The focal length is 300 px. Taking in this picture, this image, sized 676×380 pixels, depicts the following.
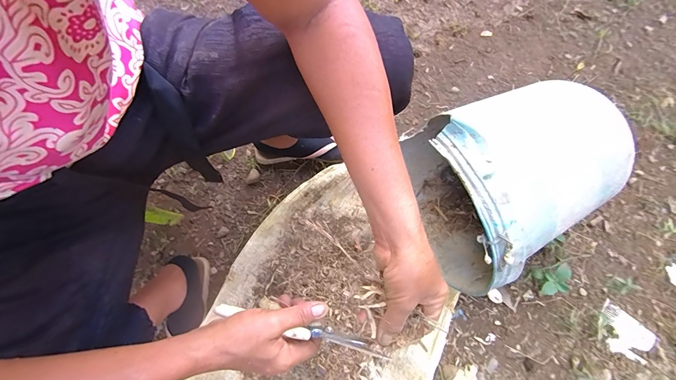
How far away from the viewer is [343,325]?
588 mm

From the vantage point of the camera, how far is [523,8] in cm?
82.8

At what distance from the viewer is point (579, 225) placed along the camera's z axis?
68.5 cm

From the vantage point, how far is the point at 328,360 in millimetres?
574

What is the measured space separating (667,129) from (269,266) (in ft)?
3.322

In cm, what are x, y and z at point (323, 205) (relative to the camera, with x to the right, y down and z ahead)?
(-3.2, 3.5, 68.4)

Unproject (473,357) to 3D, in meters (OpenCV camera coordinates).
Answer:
(0.274, 0.339, 0.618)

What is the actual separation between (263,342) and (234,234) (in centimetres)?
43.8

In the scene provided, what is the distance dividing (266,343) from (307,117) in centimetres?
24.2

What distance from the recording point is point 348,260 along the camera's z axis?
0.657 metres

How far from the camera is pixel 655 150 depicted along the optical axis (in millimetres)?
742

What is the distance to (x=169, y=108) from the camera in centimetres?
36.2

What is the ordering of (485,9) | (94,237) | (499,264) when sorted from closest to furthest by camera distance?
(94,237) → (499,264) → (485,9)

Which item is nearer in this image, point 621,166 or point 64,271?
point 64,271

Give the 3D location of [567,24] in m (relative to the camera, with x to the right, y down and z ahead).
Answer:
(0.616, -0.444, 0.817)

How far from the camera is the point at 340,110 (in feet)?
0.860

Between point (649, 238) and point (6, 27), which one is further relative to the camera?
point (649, 238)

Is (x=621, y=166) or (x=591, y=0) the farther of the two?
(x=591, y=0)

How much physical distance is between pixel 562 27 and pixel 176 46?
3.125ft

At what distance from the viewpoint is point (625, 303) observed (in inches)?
25.49

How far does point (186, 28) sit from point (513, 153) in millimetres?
464

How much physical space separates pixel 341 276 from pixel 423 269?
1.246 feet

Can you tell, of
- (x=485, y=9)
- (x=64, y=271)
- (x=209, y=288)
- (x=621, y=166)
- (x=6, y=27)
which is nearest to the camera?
(x=6, y=27)
